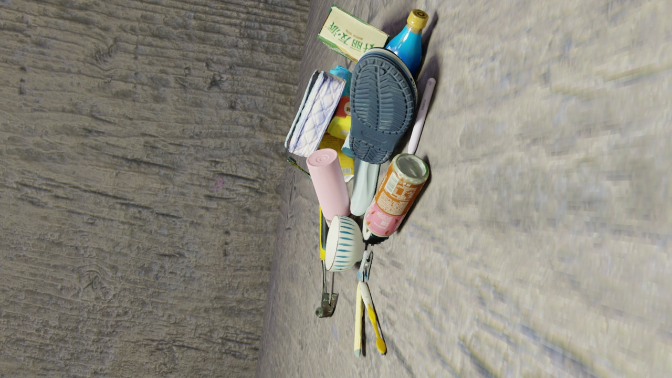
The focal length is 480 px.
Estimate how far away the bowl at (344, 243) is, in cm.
98.5
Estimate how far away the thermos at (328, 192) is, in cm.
102.9
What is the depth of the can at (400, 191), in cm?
74.3
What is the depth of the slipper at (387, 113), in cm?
79.1
